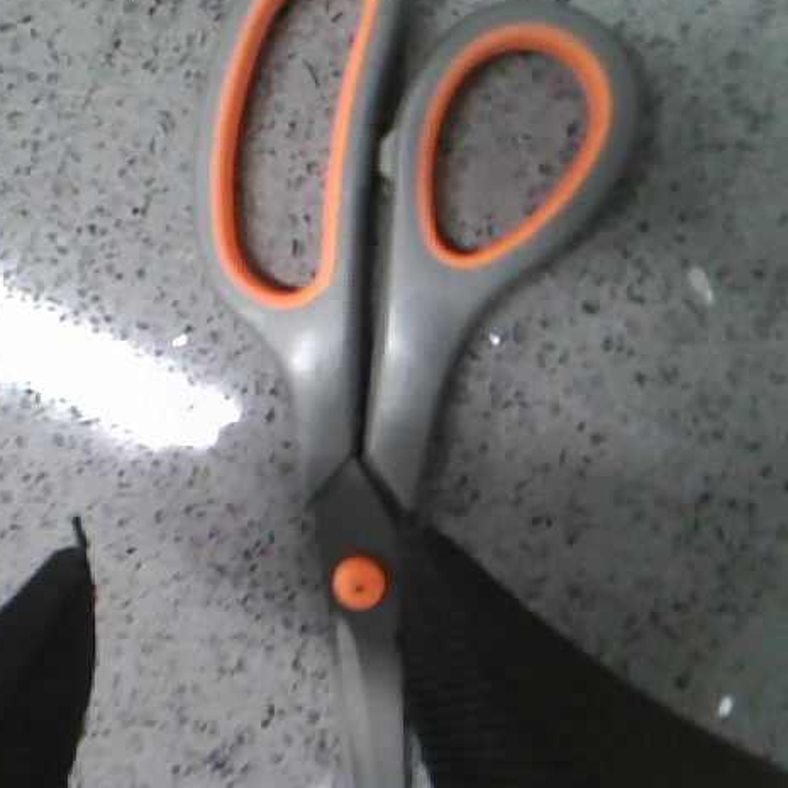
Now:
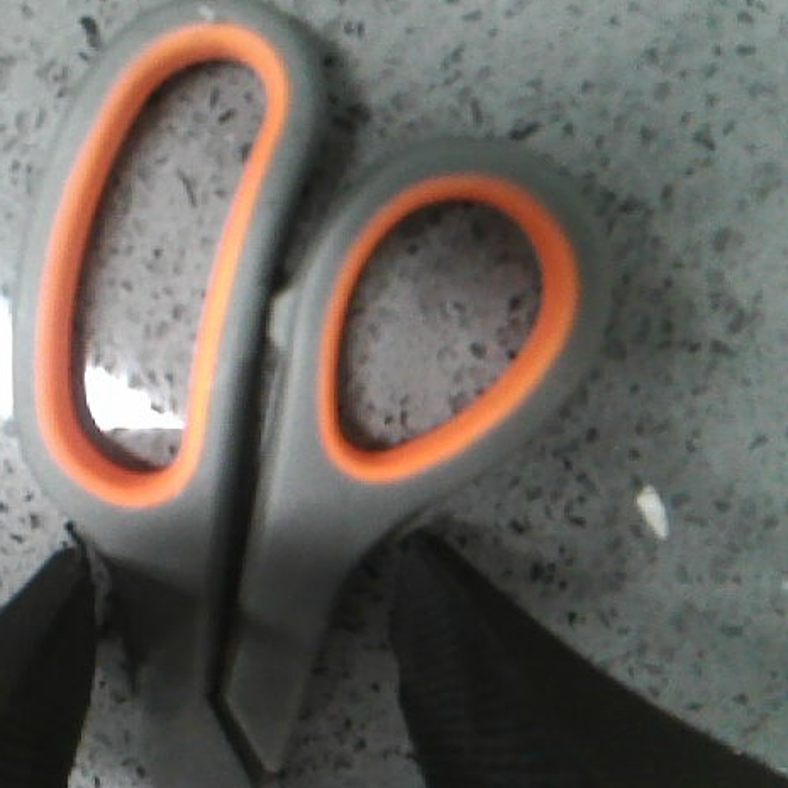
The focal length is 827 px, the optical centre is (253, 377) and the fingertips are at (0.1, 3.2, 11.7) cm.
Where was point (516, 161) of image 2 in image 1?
[556, 13]
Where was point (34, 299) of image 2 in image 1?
[208, 163]
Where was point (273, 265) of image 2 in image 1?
[378, 114]
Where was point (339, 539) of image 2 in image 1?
[445, 316]
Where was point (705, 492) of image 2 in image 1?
[743, 264]
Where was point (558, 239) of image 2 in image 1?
[594, 66]
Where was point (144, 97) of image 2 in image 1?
[276, 9]
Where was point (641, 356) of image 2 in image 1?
[678, 159]
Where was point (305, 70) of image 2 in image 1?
out of view
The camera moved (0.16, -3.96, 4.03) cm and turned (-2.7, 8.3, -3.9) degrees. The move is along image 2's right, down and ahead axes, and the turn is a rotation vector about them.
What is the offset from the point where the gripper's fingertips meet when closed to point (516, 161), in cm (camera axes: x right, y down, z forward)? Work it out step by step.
Same point in image 1: (556, 13)
Lens distortion: small
With the camera's turn undone = (556, 13) rotated by (2.7, -8.3, 3.9) degrees = (455, 0)
Parallax in y = 0 - 161 = -161 px
Pixels from centre = 0 - 377 = -377 px
Depth = (focal length * move down - pixels from centre * move ahead) / parallax = (827 * (-3.96) - (-377) * 4.03) / (-161) = (-3274.92 - (-1519.31)) / (-161) = -1755.61 / (-161) = 10.9 cm
Right of the camera = (x - centre x) * depth / focal length = (516 - 253) * 10.9 / 827 = 3.5 cm
Down from the camera = (y - centre y) * depth / focal length = (161 - 377) * 10.9 / 827 = -2.8 cm
Offset = (right, down, depth) - fingertips = (3.5, -2.8, 10.9) - (0.1, 3.2, 11.7) = (3.4, -6.0, -0.8) cm
Between the fingers? no
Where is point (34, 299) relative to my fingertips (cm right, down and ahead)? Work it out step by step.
Same point in image 1: (208, 163)
Lens distortion: small
With the camera's turn undone = (208, 163) rotated by (2.7, -8.3, 3.9) degrees = (101, 110)
Parallax in y = 110 - 299 = -189 px
Pixels from centre = 110 - 377 = -267 px
Depth = (focal length * move down - pixels from centre * move ahead) / parallax = (827 * (-3.96) - (-267) * 4.03) / (-189) = (-3274.92 - (-1076.01)) / (-189) = -2198.91 / (-189) = 11.6 cm
Right of the camera = (x - centre x) * depth / focal length = (34 - 253) * 11.6 / 827 = -3.1 cm
Down from the camera = (y - centre y) * depth / focal length = (299 - 377) * 11.6 / 827 = -1.1 cm
Offset = (right, down, depth) - fingertips = (-3.1, -1.1, 11.6) - (0.1, 3.2, 11.7) = (-3.2, -4.3, -0.1) cm
Between the fingers? no
